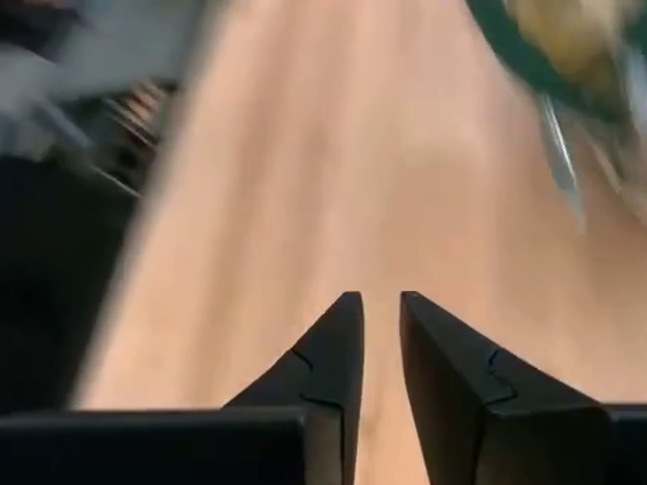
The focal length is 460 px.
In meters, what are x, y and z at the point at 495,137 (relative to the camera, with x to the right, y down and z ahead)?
(0.108, -0.066, 0.280)

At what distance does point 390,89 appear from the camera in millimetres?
330

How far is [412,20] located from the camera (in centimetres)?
35.6

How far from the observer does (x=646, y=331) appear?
0.664 ft

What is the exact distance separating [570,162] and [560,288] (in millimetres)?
78

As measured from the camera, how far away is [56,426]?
0.035 meters

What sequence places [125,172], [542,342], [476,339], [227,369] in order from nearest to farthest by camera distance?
[476,339]
[542,342]
[227,369]
[125,172]

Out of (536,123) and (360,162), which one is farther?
(360,162)

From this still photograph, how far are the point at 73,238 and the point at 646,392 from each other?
0.392 m

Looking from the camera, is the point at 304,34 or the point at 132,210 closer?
the point at 132,210

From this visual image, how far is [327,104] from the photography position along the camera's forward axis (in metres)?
0.345

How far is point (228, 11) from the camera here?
0.457 meters

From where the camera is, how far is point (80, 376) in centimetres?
30.6

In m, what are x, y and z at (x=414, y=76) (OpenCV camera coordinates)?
(0.066, -0.120, 0.328)

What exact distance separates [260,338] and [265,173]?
0.402 feet

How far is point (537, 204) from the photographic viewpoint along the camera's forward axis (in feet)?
0.817

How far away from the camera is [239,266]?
0.302 metres

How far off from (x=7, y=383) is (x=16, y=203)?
17.8cm

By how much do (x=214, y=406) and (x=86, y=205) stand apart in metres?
0.222

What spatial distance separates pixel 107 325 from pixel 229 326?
9.7cm

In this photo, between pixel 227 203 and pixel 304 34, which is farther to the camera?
pixel 304 34

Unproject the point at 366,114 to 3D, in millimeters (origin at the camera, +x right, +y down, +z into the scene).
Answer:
(31, -92, 326)

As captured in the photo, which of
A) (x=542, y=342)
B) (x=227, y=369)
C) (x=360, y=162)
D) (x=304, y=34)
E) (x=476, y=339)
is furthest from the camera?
(x=304, y=34)
